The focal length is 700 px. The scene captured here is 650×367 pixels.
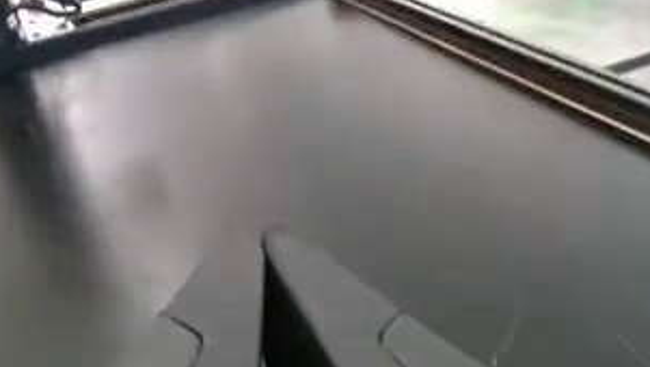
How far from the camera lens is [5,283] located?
37.4 centimetres

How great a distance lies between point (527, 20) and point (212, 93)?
2.442 metres

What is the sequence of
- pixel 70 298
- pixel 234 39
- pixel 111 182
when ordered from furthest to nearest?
pixel 234 39, pixel 111 182, pixel 70 298

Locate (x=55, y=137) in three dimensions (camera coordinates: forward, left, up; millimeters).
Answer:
(527, 214, 36)

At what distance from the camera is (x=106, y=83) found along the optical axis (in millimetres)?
613

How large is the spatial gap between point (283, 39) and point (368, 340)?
604mm

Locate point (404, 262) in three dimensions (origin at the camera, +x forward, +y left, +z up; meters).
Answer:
(0.373, -0.038, -0.040)

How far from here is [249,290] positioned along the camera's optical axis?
0.267ft

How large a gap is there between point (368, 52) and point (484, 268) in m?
0.291

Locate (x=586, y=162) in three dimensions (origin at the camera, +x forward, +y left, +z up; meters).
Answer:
(0.440, -0.147, 0.013)

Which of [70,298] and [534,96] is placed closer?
[70,298]

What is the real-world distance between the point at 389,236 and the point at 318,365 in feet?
1.047

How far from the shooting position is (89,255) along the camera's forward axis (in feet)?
1.283

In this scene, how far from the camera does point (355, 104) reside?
0.528 m

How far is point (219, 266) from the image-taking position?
0.290ft

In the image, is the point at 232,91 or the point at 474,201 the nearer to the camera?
the point at 474,201

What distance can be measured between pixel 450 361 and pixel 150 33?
2.284 feet

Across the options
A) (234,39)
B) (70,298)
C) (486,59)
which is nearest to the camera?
(70,298)

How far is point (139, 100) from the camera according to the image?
573mm

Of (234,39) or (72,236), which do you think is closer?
(72,236)

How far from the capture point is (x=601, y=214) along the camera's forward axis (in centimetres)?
39.7

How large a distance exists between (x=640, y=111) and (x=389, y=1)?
0.279 meters

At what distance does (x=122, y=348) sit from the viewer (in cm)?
32.8
